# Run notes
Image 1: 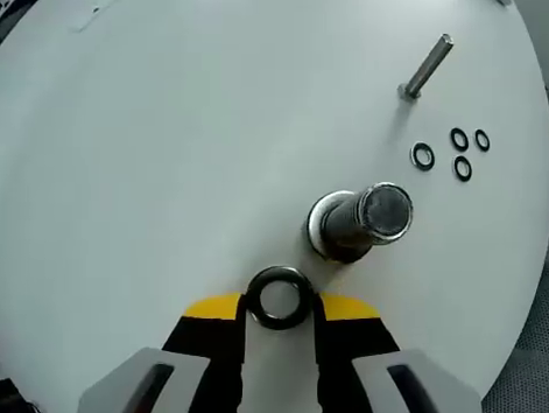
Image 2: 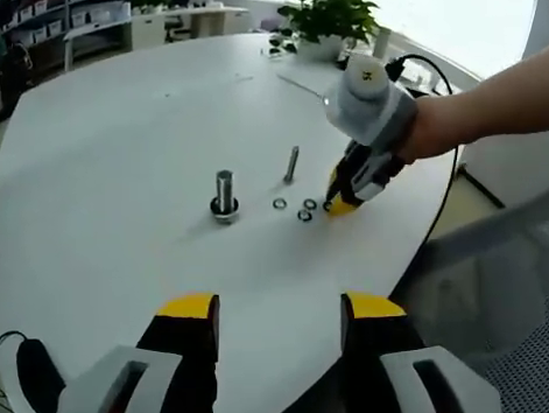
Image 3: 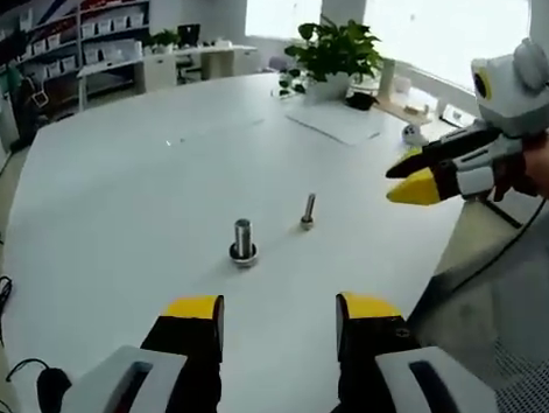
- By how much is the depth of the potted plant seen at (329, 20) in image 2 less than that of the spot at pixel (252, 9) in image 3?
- 103.7 in
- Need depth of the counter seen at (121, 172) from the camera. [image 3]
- 18.0 in
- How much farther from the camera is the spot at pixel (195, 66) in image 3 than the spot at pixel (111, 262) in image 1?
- 144.6 in
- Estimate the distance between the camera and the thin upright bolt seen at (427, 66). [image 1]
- 4.4 in
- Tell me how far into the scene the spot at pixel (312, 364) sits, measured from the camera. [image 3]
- 8.8 in
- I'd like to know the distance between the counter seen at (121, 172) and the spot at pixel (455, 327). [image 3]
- 25.2 in
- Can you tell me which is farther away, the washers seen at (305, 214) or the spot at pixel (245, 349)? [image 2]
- the washers seen at (305, 214)
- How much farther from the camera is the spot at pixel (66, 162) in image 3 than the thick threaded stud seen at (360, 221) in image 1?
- 15.7 in
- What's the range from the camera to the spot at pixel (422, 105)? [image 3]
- 45.4 in
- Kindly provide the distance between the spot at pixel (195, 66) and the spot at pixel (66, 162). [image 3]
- 166.3 in
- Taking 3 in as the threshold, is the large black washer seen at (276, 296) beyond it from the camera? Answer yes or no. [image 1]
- yes
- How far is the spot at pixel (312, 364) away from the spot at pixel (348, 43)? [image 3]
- 40.4 in
